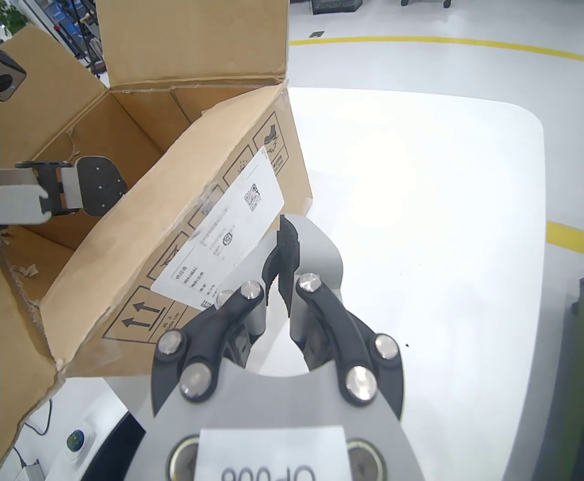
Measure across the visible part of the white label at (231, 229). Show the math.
Physical span ≈ 12.8 cm
Opposite edges: (176, 300), (275, 176)
Span in the image = √((275 − 176)² + (300 − 176)²) = 159 px
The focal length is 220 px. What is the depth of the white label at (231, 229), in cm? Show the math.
Depth = focal length × physical span ÷ span in the image = 220 × 12.8 ÷ 159 = 17.7 cm
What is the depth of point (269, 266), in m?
0.10
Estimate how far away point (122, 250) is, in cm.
13.7
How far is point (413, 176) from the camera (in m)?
0.28
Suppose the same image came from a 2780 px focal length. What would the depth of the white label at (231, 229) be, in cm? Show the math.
Depth = focal length × physical span ÷ span in the image = 2780 × 12.8 ÷ 159 = 223.8 cm
